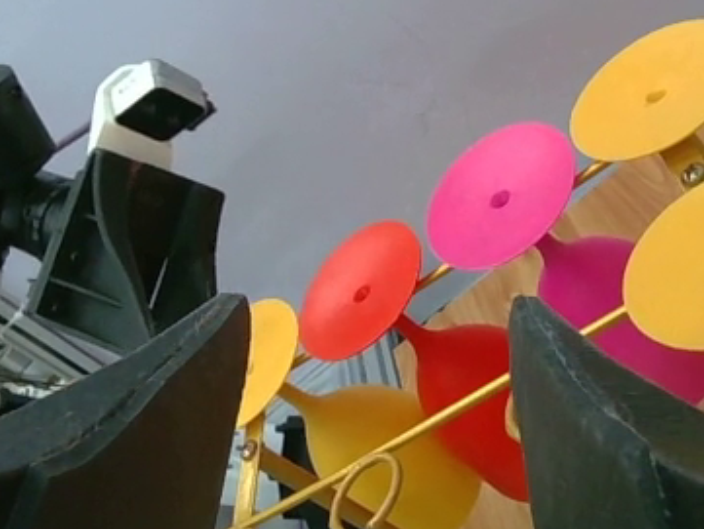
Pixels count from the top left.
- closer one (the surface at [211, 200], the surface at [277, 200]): The surface at [211, 200]
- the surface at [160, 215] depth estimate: 46.3 cm
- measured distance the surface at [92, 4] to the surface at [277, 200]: 28.7 cm
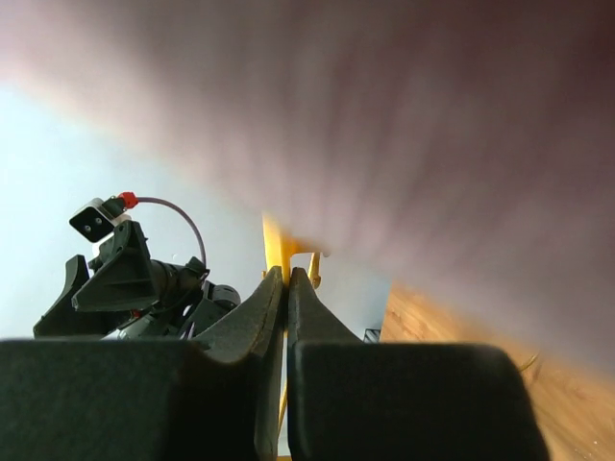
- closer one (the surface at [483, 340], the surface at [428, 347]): The surface at [428, 347]
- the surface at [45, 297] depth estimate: 75.6 cm
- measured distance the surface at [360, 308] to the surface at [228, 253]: 34.7 cm
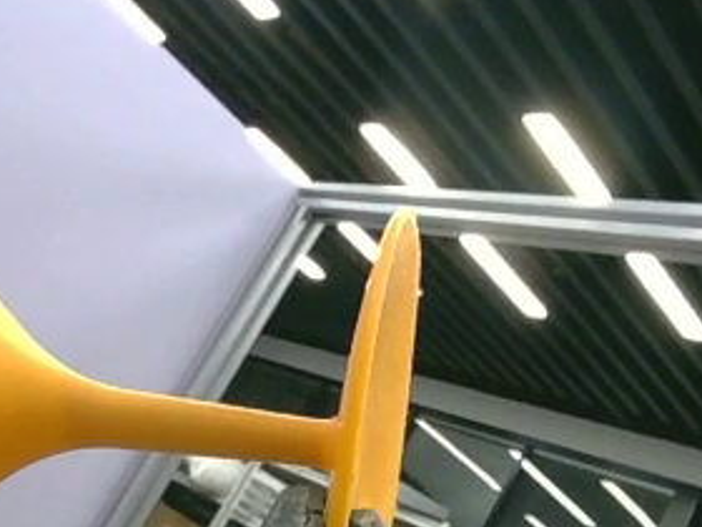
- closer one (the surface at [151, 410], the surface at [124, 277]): The surface at [151, 410]
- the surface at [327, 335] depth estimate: 530.0 cm
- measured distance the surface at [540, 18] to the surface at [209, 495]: 377.1 cm
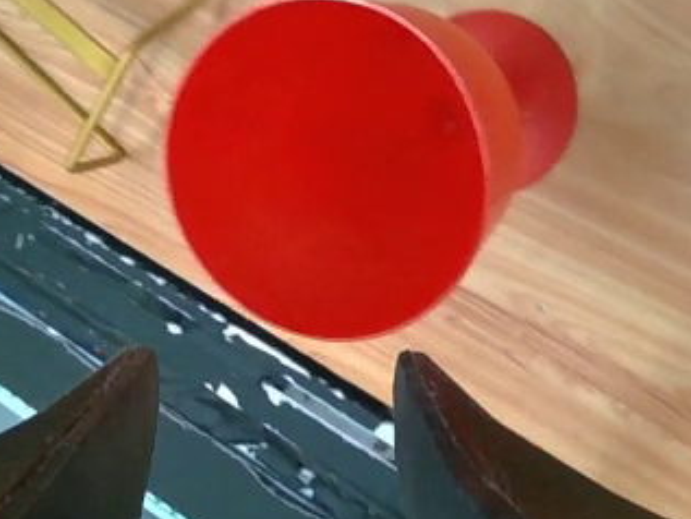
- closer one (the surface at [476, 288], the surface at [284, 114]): The surface at [284, 114]
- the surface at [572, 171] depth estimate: 33.9 cm
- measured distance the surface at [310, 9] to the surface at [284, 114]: 4.1 cm
